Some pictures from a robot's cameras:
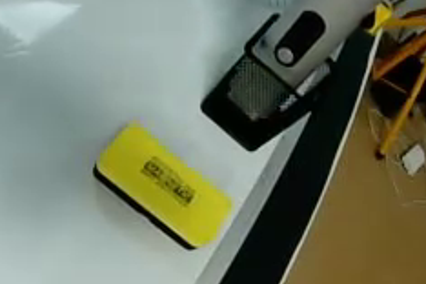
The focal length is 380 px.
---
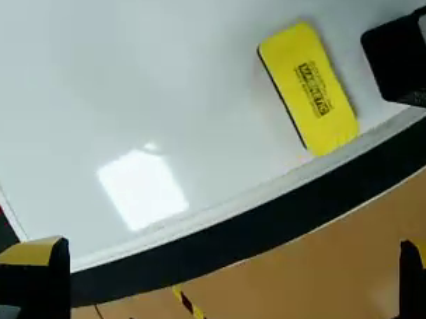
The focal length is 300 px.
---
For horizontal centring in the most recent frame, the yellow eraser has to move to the left.
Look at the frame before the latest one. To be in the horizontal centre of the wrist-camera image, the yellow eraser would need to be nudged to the right.
